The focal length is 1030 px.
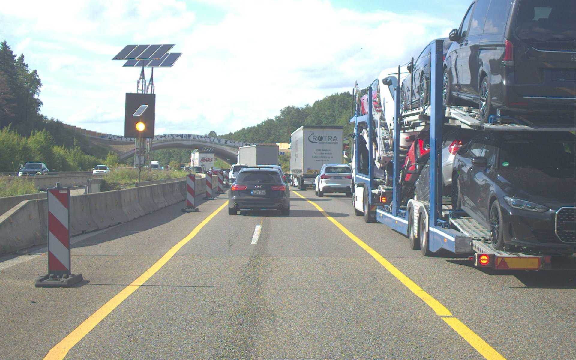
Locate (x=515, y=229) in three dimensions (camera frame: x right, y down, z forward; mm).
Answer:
(2837, 648, 12705)

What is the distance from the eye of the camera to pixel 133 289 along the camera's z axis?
40.4ft

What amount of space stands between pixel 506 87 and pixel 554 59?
78 cm

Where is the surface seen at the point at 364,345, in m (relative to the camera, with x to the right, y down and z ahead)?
(0.66, 1.43, 8.74)

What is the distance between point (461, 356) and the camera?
827 cm

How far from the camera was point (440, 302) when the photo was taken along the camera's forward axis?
11.5 meters

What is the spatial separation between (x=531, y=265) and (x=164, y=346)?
559cm

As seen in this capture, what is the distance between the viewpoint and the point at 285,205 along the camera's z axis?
29.9 meters

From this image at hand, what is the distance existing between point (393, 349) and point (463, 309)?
8.54 ft

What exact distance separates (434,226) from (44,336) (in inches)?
372

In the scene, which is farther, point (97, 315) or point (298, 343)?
point (97, 315)

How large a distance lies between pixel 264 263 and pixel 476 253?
3.53m

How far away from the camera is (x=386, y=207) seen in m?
26.5

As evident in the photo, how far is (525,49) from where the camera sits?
1285 cm

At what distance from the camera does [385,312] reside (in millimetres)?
10743

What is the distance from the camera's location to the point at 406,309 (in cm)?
1099

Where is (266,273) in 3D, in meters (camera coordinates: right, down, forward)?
(-0.27, 1.35, 14.39)

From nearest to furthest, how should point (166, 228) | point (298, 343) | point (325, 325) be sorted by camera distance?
point (298, 343) < point (325, 325) < point (166, 228)

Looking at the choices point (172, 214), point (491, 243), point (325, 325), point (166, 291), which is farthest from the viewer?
point (172, 214)

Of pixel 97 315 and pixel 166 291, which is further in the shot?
pixel 166 291

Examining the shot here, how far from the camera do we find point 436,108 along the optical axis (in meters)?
17.7

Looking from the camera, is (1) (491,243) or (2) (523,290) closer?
(2) (523,290)

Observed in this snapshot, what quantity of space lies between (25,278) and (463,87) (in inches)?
303
